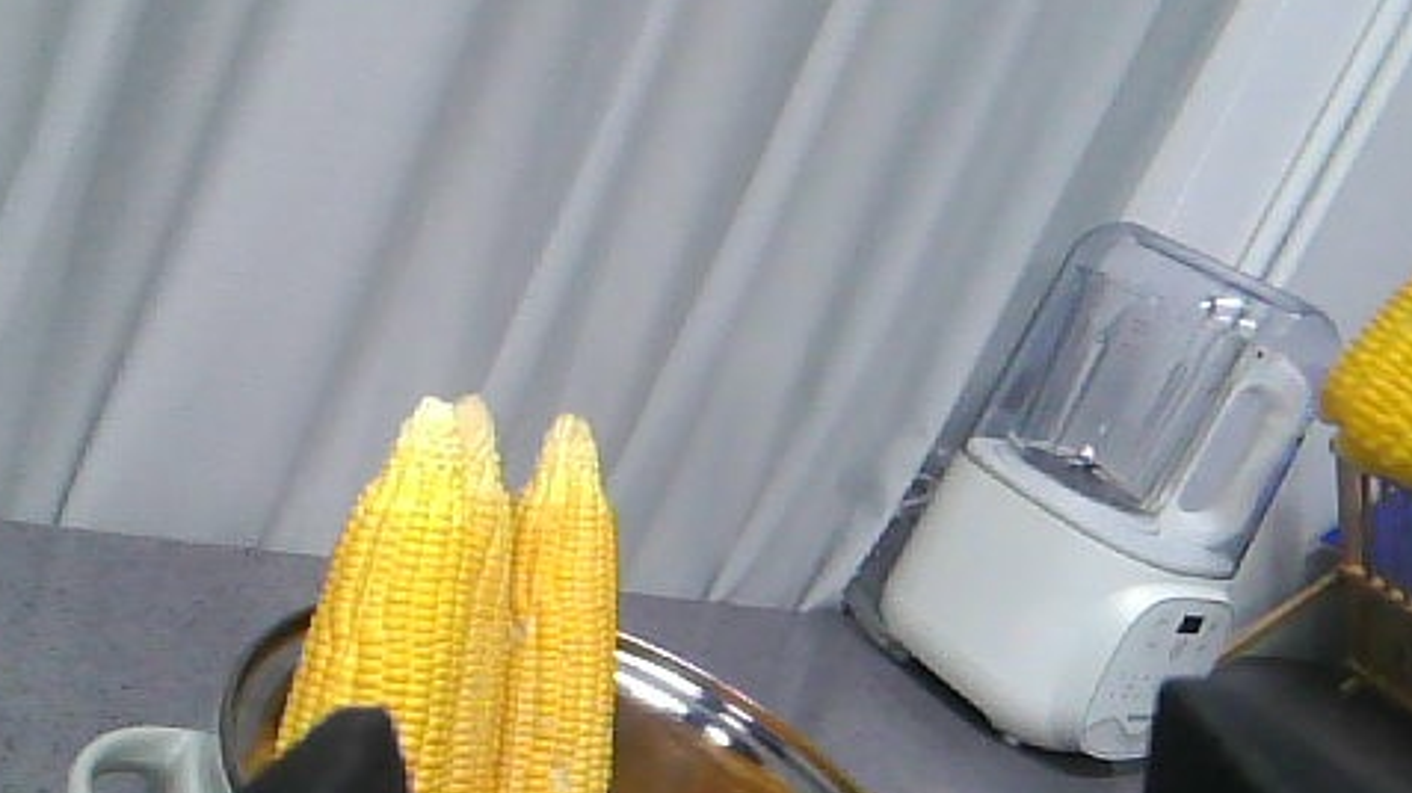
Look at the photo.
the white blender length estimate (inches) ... 14.2
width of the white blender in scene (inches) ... 8.5
